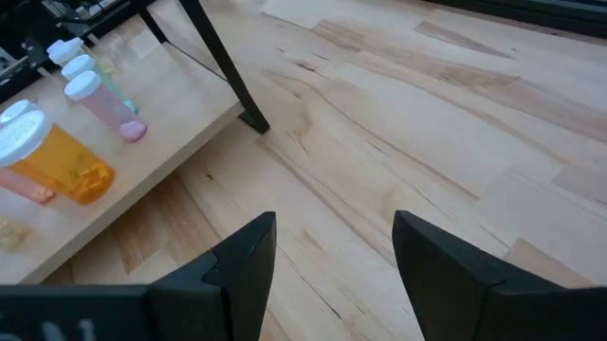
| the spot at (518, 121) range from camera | 223 mm |
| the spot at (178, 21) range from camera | 518 mm |
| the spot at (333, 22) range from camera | 371 mm |
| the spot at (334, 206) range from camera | 229 mm |
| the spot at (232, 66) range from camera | 250 mm |
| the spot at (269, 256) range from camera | 94 mm |
